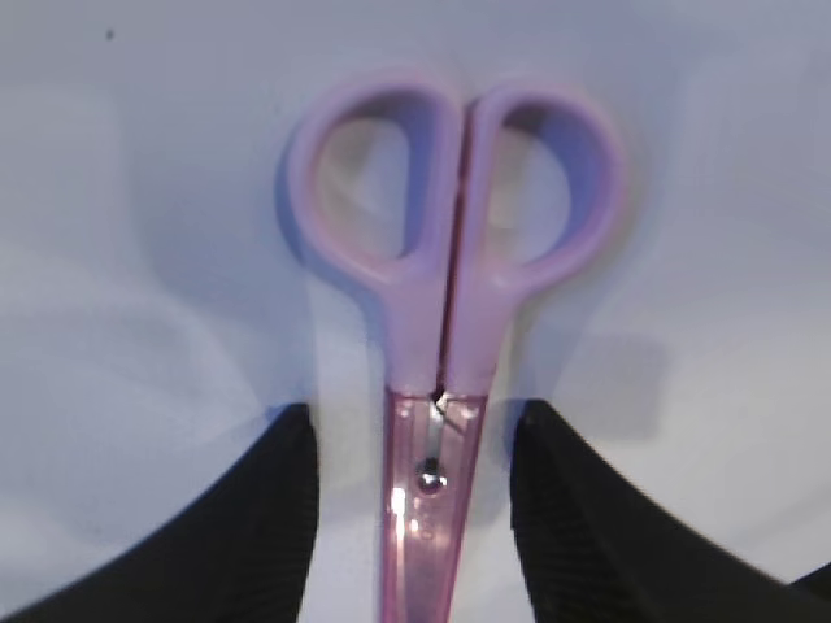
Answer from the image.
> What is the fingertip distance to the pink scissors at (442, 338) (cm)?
2.0 cm
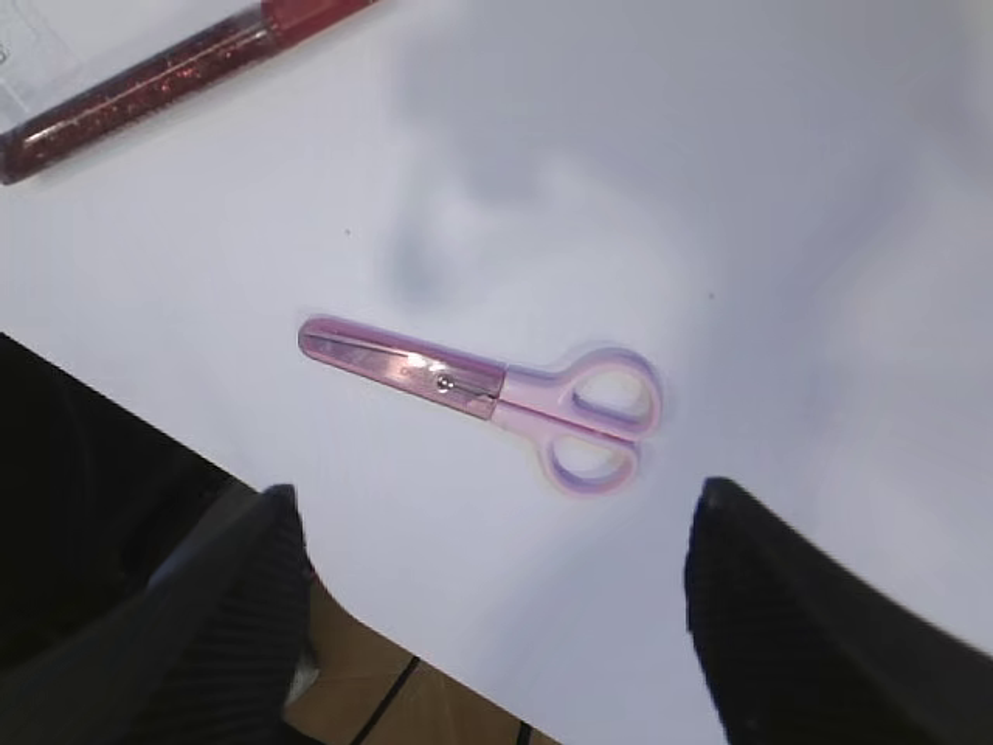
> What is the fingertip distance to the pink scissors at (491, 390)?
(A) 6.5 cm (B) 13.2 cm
B
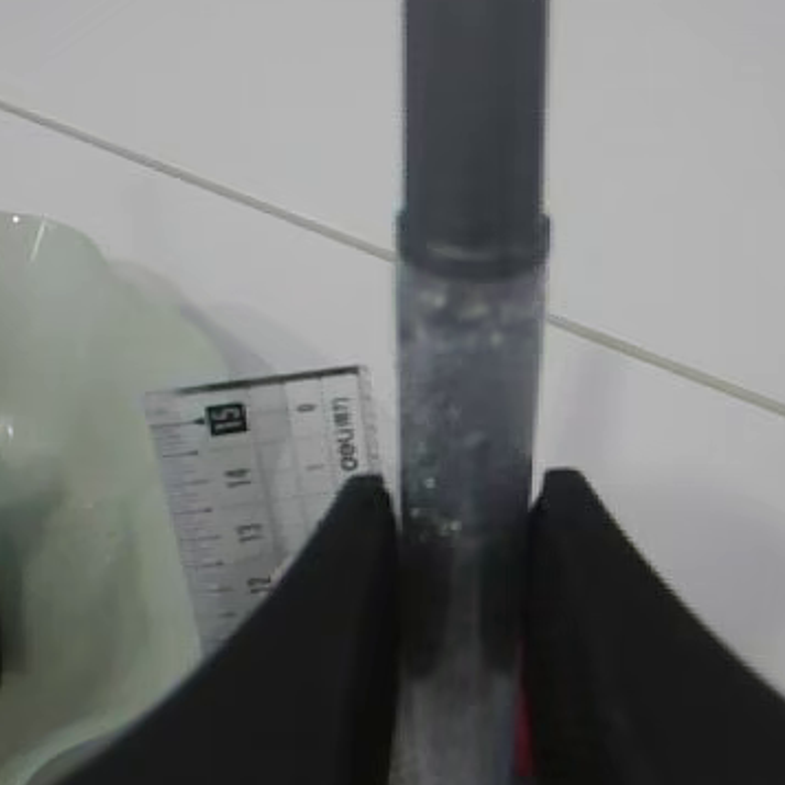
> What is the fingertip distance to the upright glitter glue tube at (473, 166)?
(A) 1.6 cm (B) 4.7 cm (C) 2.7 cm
B
